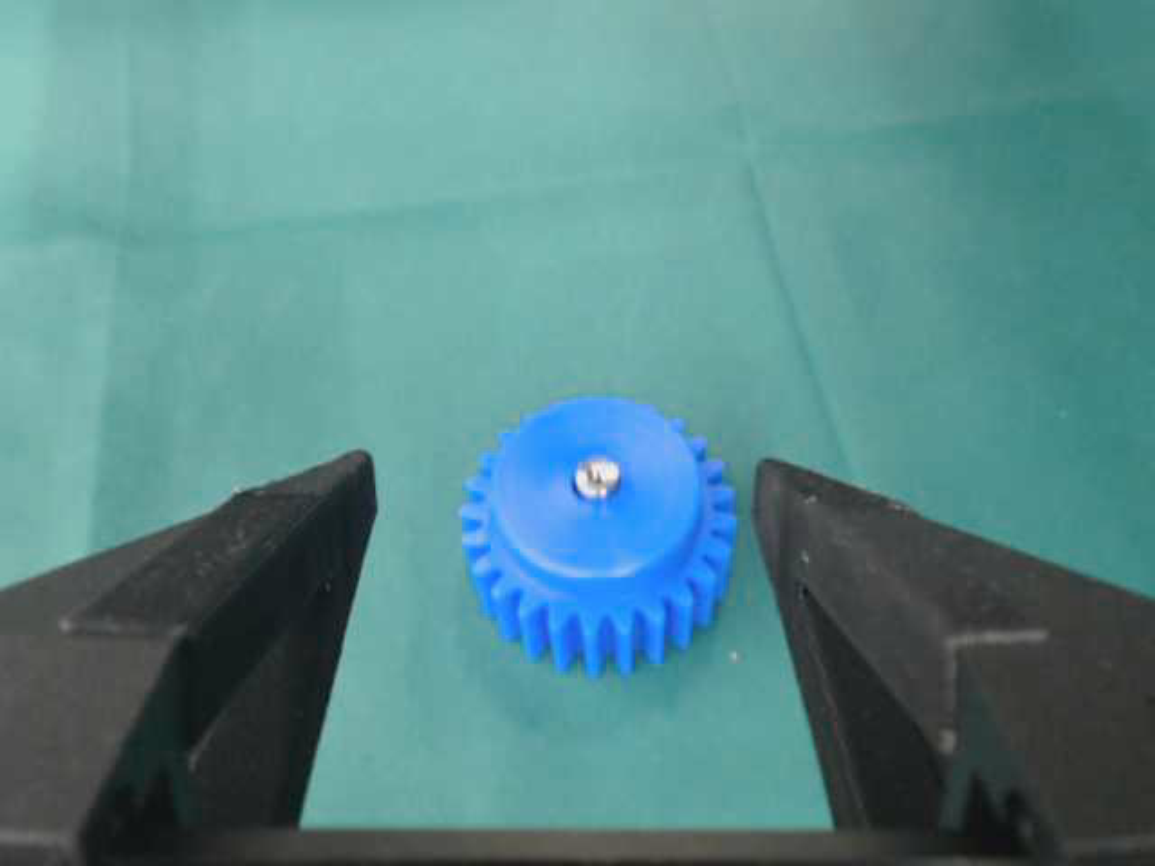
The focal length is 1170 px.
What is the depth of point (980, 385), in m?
0.389
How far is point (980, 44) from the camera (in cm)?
48.0
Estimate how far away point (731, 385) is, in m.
0.394
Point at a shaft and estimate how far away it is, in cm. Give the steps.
Position in the image: (598, 477)
Edges: (574, 479), (619, 479)
Span in pixels = 619 - 574 = 45 px
Physical span ≈ 1.2 cm
Depth = focal length * physical span / span in pixels = 1170 * 1.2 / 45 = 31.2 cm
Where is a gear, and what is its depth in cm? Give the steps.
Position in the image: (598, 529)
Edges: (598, 397), (598, 673)
Span in pixels = 673 - 397 = 276 px
Physical span ≈ 7.9 cm
Depth = focal length * physical span / span in pixels = 1170 * 7.9 / 276 = 33.5 cm
